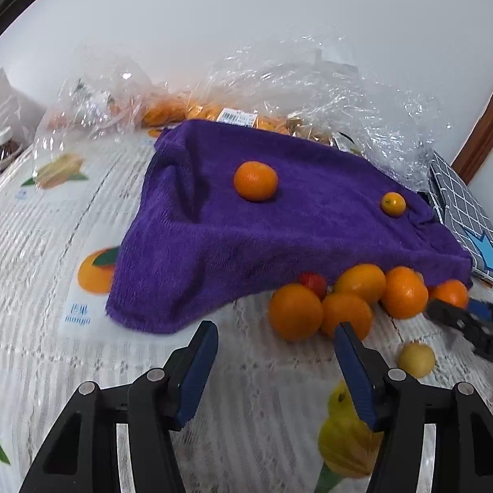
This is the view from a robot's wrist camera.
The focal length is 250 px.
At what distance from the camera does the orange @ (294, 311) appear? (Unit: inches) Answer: I'd say 5 in.
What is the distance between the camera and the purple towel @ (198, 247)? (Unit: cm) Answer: The purple towel @ (198, 247) sits about 13 cm away.
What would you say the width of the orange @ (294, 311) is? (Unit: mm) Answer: About 30 mm.
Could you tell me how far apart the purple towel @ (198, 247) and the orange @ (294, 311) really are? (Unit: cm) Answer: About 6 cm, straight-line.
